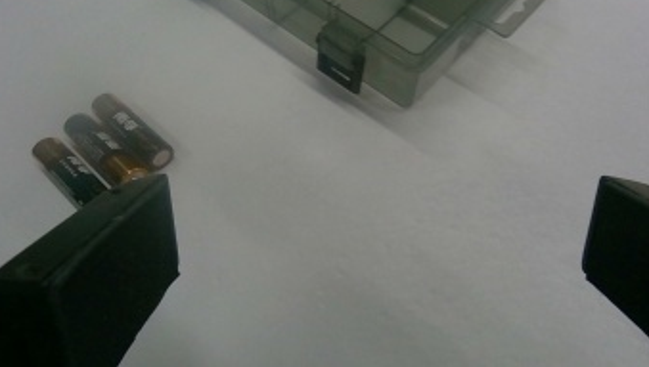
In terms of depth, which comes first from the camera: point (180,157) or point (263,27)? Reply in plain English.
Answer: The nearer to the camera, of point (180,157) and point (263,27), is point (180,157).
Distance of point (362,201) from the lens in cm? Reply in plain English.
Answer: Point (362,201) is at a depth of 19.2 cm.
Estimate the camera's range to point (335,16). (in cm) Reply in plain English.
Answer: The z-distance from the camera to point (335,16) is 18.8 cm.
What's the camera depth reading for point (131,31) in cm? Reply in plain English.
Answer: The camera depth at point (131,31) is 24.7 cm.
Distance between point (180,157) and point (263,27) please
(in cm) Reply in plain English.
Answer: A straight line from point (180,157) to point (263,27) would be 9.3 cm long.
